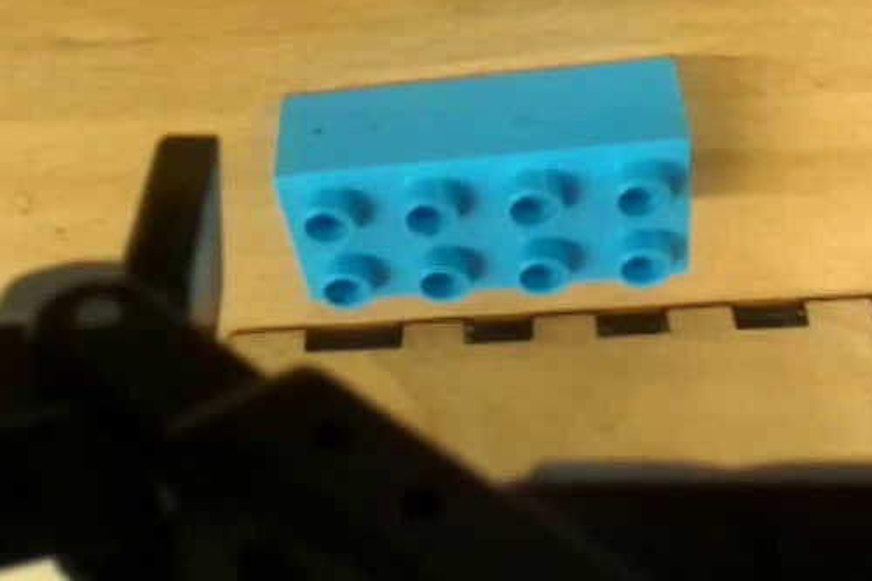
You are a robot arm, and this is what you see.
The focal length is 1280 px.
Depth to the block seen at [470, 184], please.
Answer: About 198 mm.
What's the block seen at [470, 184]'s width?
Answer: About 35 mm.
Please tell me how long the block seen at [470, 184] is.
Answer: About 63 mm.
